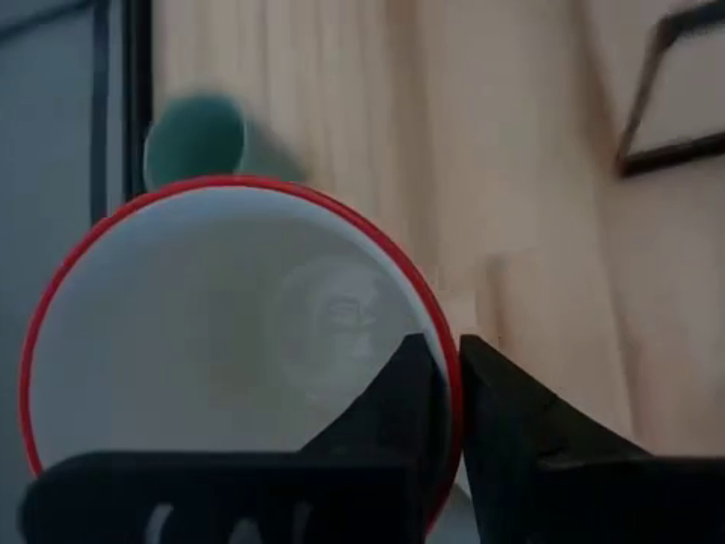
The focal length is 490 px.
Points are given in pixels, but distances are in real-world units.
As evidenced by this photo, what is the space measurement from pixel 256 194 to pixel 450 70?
12.88 inches

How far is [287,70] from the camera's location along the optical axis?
441 mm

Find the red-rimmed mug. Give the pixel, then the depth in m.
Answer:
[227, 340], 0.129 m

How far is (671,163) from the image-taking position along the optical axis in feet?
1.01

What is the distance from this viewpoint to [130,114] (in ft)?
1.62

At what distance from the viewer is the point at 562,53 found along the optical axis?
348mm

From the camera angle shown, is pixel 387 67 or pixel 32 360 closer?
pixel 32 360

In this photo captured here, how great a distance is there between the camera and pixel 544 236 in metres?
0.34

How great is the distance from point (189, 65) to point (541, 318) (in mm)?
402

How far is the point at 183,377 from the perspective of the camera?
0.404 feet

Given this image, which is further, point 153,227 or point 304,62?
point 304,62

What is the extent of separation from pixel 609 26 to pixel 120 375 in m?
0.33

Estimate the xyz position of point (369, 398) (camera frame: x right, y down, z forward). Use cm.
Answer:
(0.1, 1.9, 7.4)

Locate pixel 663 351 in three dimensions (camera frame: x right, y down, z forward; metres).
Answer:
(0.196, 0.052, 0.300)

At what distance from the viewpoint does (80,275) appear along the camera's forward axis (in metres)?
0.10

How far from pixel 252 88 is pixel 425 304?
1.357 feet

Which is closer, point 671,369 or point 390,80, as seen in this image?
point 671,369

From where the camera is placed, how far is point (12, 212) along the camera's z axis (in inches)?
21.83
